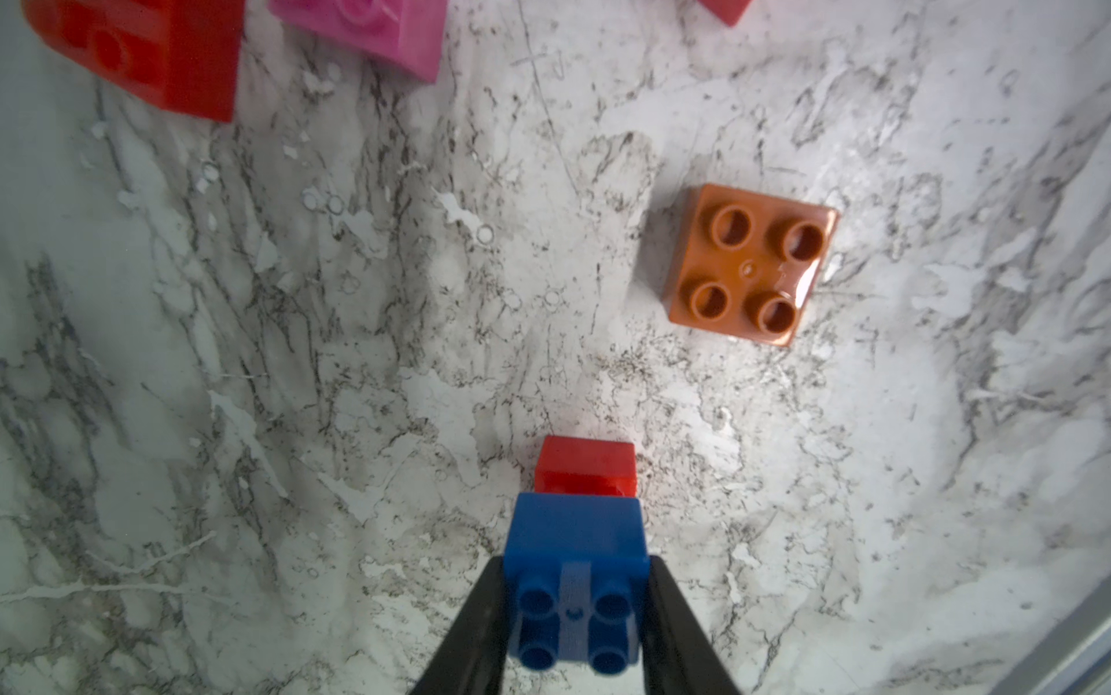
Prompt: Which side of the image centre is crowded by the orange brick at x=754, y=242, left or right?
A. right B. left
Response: A

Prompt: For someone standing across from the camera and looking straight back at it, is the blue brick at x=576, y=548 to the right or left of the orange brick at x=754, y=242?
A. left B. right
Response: B

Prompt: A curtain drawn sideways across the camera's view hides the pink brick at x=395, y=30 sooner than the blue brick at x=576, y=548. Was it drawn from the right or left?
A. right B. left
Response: B

